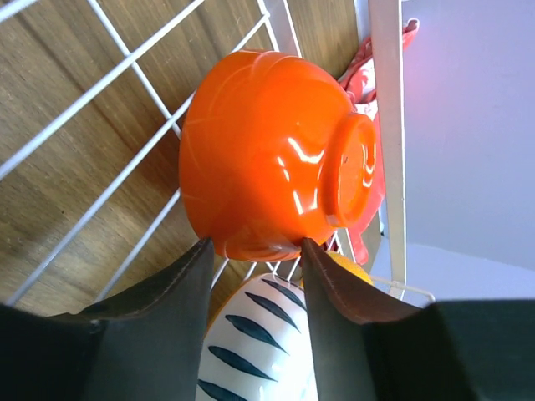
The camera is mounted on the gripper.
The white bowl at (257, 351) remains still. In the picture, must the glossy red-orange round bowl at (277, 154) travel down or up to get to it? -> down
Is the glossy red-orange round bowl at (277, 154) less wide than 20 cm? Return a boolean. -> True
